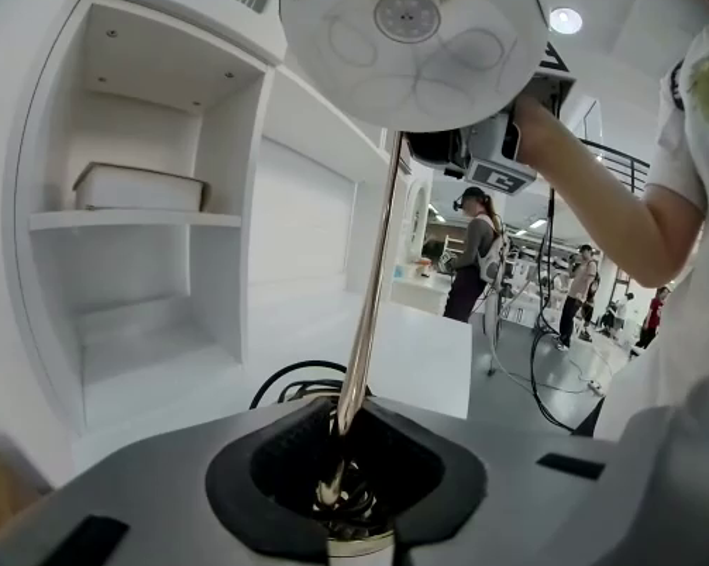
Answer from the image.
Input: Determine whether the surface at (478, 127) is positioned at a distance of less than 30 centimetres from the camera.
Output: Yes.
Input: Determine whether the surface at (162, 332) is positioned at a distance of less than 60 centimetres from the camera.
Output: Yes.
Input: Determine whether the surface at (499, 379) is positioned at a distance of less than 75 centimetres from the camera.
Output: No.
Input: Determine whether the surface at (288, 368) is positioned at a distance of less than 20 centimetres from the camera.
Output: No.
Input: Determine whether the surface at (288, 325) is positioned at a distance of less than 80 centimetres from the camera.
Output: Yes.
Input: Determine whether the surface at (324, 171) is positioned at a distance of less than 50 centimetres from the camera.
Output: No.
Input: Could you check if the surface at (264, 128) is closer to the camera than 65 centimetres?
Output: Yes.
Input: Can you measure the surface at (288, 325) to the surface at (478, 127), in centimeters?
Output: 51.7
